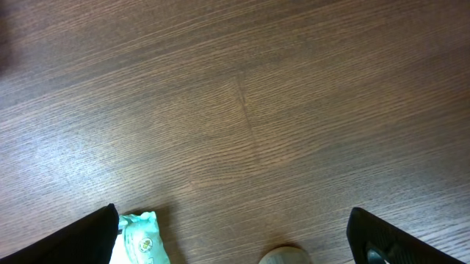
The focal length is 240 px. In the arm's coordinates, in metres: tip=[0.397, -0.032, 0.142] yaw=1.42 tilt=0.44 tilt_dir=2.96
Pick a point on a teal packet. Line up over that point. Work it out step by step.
Teal packet: pixel (145, 252)
Where the gripper would land: (231, 167)
Gap right in the image ~ -0.078 m
Gap up in the image ~ -0.074 m
Image right, in the arm's axes = (cos(yaw), sin(yaw)) = (cos(1.42), sin(1.42)) = (0.150, 0.989)
Image up, in the arm's axes = (-sin(yaw), cos(yaw)) = (-0.989, 0.150)
Move = gap right * image right + gap up * image up = -0.078 * (0.150, 0.989) + (-0.074) * (-0.989, 0.150) = (0.061, -0.088) m
New position = tip + move = (0.397, -0.032) + (0.061, -0.088) = (0.458, -0.120) m
Length of the move = sqrt(0.061**2 + (-0.088)**2) = 0.107 m
Lined up already (within 0.02 m)? 0.107 >= 0.02, so no
